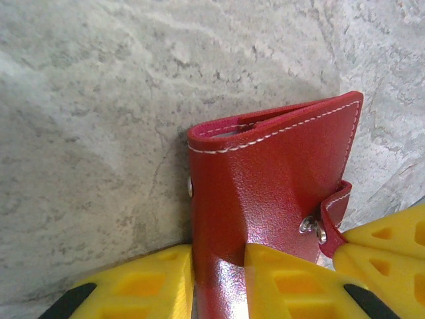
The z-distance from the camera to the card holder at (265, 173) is 78 millimeters.
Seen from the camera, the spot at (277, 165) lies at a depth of 80 millimeters.
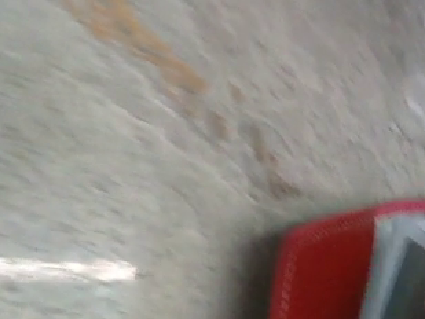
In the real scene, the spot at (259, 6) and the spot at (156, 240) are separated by 66 millimeters, point to point.
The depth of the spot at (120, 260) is 136 millimeters.
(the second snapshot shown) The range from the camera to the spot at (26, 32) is 105 millimeters.
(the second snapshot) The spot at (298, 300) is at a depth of 167 millimeters.
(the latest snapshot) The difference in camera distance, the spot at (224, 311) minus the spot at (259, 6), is 29 millimeters.
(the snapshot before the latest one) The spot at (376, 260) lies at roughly 86 millimeters from the camera.
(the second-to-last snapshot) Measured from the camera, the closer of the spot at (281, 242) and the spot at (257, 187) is the spot at (257, 187).
